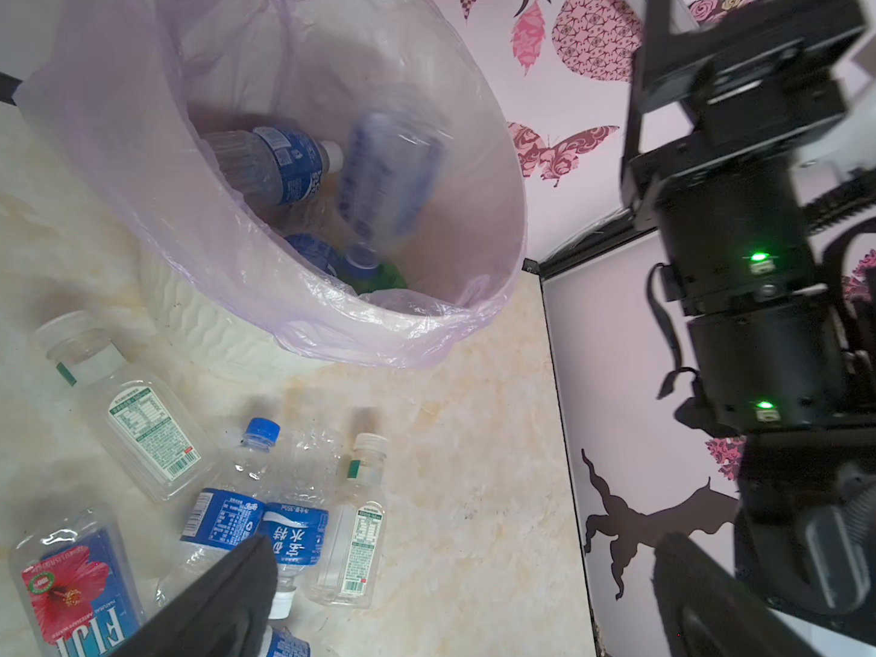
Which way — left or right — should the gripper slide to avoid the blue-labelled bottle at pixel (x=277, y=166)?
Right.

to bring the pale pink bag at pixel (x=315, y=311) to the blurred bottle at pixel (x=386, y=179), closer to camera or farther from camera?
Farther.

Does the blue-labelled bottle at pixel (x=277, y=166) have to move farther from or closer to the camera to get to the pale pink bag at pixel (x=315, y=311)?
Closer.

